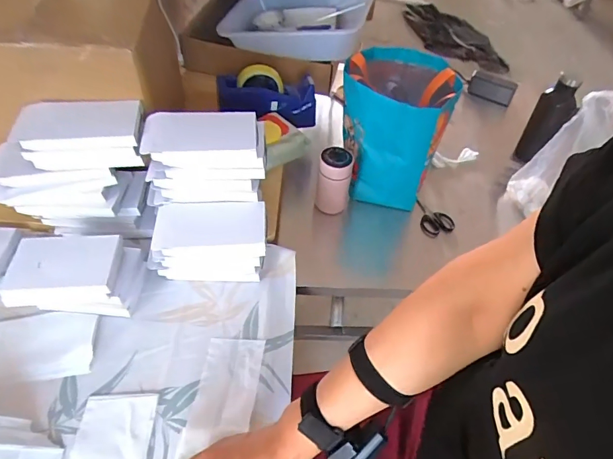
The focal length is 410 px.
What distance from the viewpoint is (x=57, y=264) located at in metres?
0.59

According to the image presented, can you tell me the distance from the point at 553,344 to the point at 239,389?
0.41m

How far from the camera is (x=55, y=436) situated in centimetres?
51.5

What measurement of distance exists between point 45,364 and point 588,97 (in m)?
1.02

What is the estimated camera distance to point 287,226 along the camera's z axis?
0.84 meters

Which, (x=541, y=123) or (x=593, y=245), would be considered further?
(x=541, y=123)

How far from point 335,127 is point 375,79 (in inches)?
12.37

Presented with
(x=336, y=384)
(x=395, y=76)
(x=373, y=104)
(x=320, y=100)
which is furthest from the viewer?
(x=320, y=100)

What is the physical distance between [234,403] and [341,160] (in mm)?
438

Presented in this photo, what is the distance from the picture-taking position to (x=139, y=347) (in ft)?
1.95

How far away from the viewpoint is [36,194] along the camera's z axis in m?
0.65

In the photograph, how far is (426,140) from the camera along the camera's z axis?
2.365 feet

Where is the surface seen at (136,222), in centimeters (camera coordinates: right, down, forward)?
(-27.2, -1.1, 69.8)

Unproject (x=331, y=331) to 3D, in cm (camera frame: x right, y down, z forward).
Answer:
(6.0, 23.2, 93.8)

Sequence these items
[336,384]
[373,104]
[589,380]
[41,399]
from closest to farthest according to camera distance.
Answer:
1. [589,380]
2. [336,384]
3. [41,399]
4. [373,104]

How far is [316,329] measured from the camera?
3.093 feet

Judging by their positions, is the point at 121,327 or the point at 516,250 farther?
the point at 121,327

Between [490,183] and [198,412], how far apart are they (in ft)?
2.62

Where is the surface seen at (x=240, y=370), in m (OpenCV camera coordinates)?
(-0.087, 0.191, 0.571)

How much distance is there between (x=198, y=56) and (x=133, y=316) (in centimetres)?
72.9

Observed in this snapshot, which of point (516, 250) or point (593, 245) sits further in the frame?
point (516, 250)

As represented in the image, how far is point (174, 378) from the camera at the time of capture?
1.848ft

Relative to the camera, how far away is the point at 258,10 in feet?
3.95
